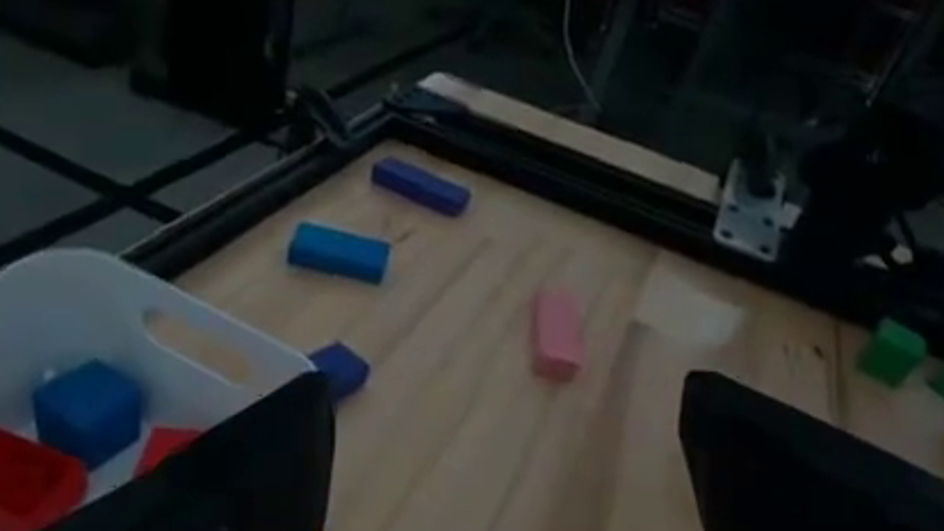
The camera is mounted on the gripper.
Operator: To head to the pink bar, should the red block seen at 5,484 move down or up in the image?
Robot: up
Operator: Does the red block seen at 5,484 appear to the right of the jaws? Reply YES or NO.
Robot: NO
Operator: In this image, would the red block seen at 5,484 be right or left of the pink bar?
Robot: left
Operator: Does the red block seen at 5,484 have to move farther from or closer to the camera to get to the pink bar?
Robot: farther
